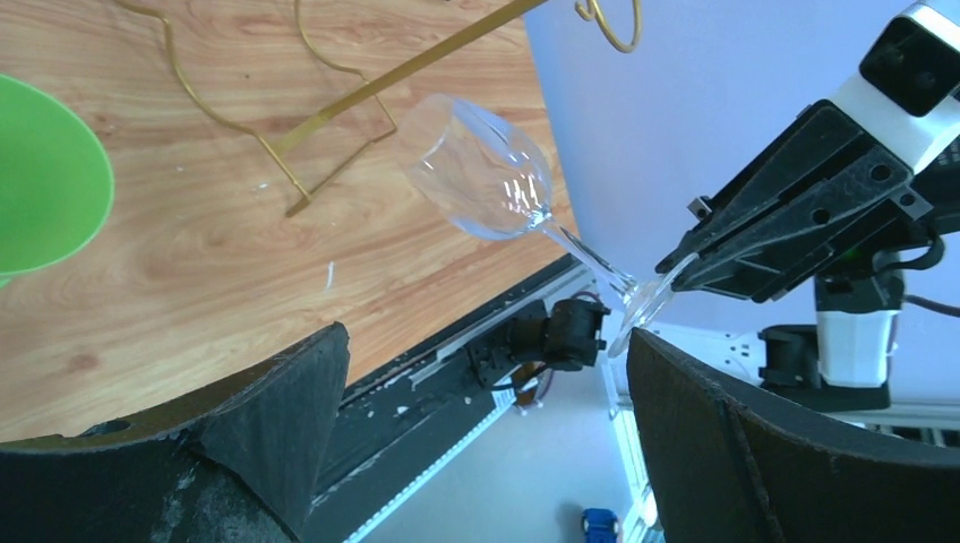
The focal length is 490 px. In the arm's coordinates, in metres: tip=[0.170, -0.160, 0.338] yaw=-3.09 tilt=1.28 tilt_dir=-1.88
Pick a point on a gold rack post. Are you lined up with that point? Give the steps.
Gold rack post: pixel (354, 98)
Spot straight below the gripper: (136, 358)
Gap right in the image ≈ 0.104 m
Gap up in the image ≈ 0.227 m
Image right, in the arm's axes = (cos(yaw), sin(yaw)) = (cos(-3.09), sin(-3.09)) = (-0.999, -0.052)
Image up, in the arm's axes = (-sin(yaw), cos(yaw)) = (0.052, -0.999)
Move = gap right × image right + gap up × image up = 0.104 × (-0.999, -0.052) + 0.227 × (0.052, -0.999) = (-0.092, -0.232) m
New position = tip + move = (0.170, -0.160) + (-0.092, -0.232) = (0.078, -0.392) m
Distance to move = √((-0.092)² + (-0.232)²) = 0.250 m
Lined up (within 0.02 m)? 0.250 ≥ 0.02, so no
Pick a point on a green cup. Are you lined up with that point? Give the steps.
Green cup: pixel (54, 163)
Spot straight below the gripper: (136, 358)
Gap right in the image ≈ -0.083 m
Gap up in the image ≈ 0.081 m
Image right, in the arm's axes = (cos(yaw), sin(yaw)) = (cos(-3.09), sin(-3.09)) = (-0.999, -0.052)
Image up, in the arm's axes = (-sin(yaw), cos(yaw)) = (0.052, -0.999)
Move = gap right × image right + gap up × image up = -0.083 × (-0.999, -0.052) + 0.081 × (0.052, -0.999) = (0.087, -0.077) m
New position = tip + move = (0.170, -0.160) + (0.087, -0.077) = (0.257, -0.237) m
Distance to move = √(0.087² + (-0.077)²) = 0.116 m
Lined up (within 0.02 m)? 0.116 ≥ 0.02, so no
